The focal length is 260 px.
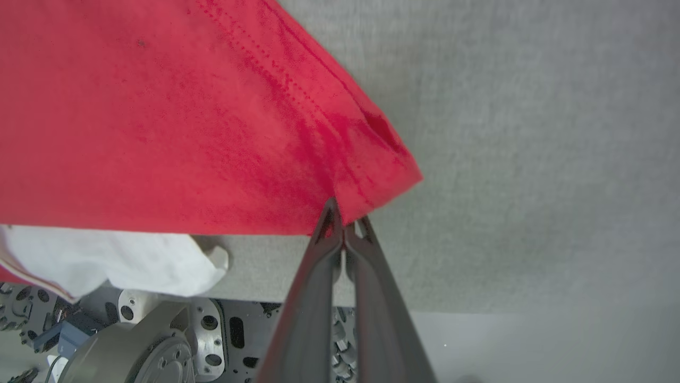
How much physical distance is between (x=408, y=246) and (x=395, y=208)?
22 mm

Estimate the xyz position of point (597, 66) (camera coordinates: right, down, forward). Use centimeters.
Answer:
(10.5, -4.9, 10.0)

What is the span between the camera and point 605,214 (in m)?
0.116

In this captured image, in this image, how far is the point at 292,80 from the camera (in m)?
0.102

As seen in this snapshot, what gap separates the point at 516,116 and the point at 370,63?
0.212 ft

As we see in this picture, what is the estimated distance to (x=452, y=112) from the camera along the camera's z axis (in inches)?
4.24

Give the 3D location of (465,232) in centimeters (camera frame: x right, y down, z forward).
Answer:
(6.1, 2.1, 12.4)

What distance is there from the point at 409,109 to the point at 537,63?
2.09 inches

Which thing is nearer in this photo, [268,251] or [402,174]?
[402,174]

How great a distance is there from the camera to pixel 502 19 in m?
0.097

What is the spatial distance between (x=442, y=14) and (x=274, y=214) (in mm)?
108

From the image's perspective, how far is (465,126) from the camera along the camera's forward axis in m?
0.109

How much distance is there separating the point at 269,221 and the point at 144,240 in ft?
0.250

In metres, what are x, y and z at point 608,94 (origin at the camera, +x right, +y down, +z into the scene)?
(0.112, -0.039, 0.102)

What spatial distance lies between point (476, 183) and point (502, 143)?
0.065 feet

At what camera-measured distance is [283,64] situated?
103mm

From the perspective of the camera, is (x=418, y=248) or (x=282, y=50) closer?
(x=282, y=50)

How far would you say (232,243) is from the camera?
0.140 metres

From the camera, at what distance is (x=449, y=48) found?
0.101 m

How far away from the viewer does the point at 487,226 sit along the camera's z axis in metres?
0.123

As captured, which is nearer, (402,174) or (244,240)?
(402,174)
